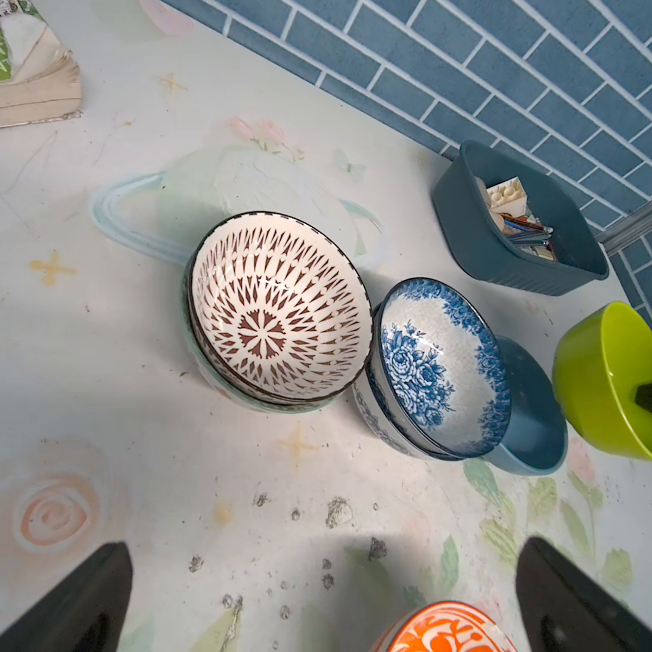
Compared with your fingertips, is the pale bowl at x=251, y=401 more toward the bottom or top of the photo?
The pale bowl at x=251, y=401 is closer to the top edge than the fingertips.
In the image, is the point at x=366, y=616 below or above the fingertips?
In the image, the point at x=366, y=616 is below the fingertips.
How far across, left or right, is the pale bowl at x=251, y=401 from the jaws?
Approximately 3.6 cm to the left.
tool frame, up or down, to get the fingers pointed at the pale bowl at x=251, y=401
It's down in the gripper's frame.
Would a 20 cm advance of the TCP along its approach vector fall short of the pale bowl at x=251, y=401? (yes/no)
no
